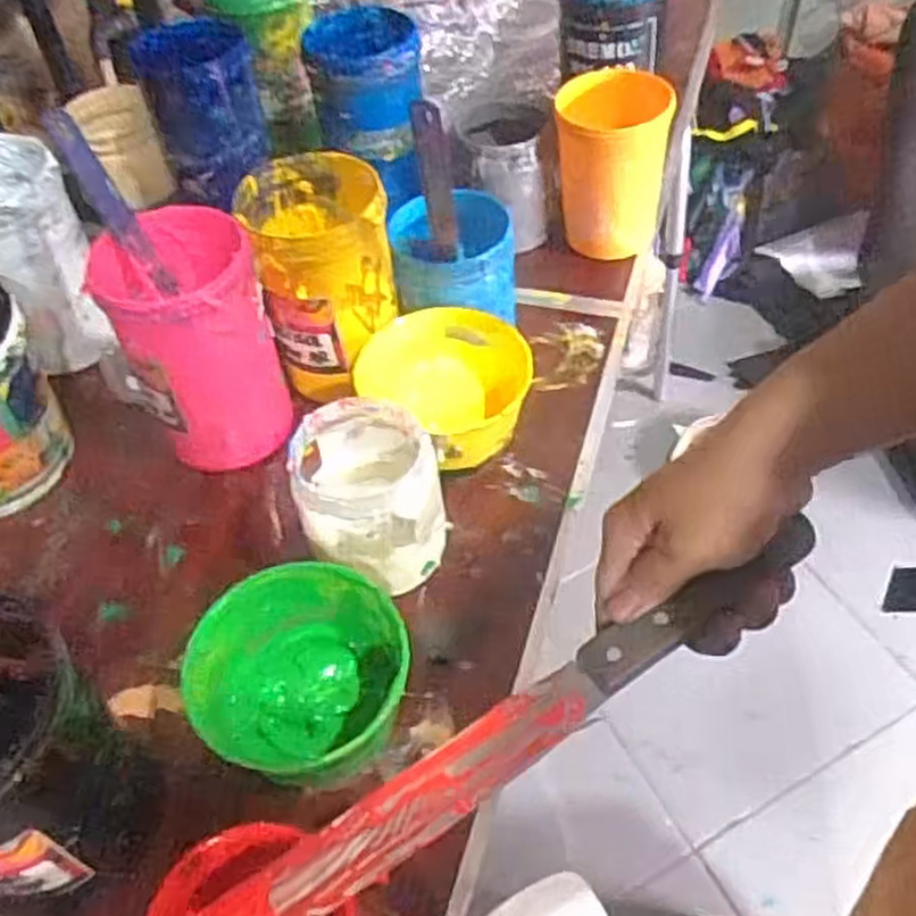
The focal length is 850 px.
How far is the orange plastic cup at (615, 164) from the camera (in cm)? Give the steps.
Endpoints: (615, 66), (614, 260)
Actual size ≈ 15.6 cm
Size in the image = √((615 − 614)² + (260 − 66)²) = 194 px
Depth = focal length × actual size / size in the image = 850 × 15.6 / 194 = 68.4 cm
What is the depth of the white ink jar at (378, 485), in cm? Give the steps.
Endpoints: (390, 405), (390, 596)
Actual size ≈ 11.5 cm
Size in the image = 596 − 405 = 191 px
Depth = focal length × actual size / size in the image = 850 × 11.5 / 191 = 51.2 cm
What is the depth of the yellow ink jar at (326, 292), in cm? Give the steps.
Endpoints: (272, 159), (349, 393)
Actual size ≈ 17.3 cm
Size in the image = √((349 − 272)² + (393 − 159)²) = 246 px
Depth = focal length × actual size / size in the image = 850 × 17.3 / 246 = 59.8 cm
